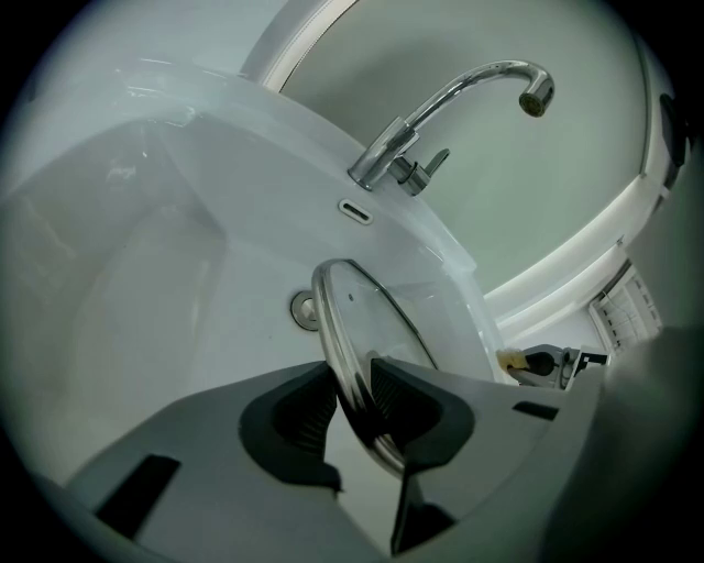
depth of pixel (460,189)
In mm, please. Roughly is fine. Number only.
428
depth of pixel (263,228)
In mm, please. Roughly is fine. Number only.
205
depth of pixel (404,213)
In mm, please. Roughly is fine. Number only.
304
depth of pixel (481,341)
In mm, please. Roughly is fine. Number only.
276
depth of pixel (436,266)
In mm, please. Roughly is fine. Number only.
331
depth of pixel (416,225)
In mm, please. Roughly is fine. Number only.
320
Is distance camera to pixel (341,243) smaller than 500 millimeters?
Yes
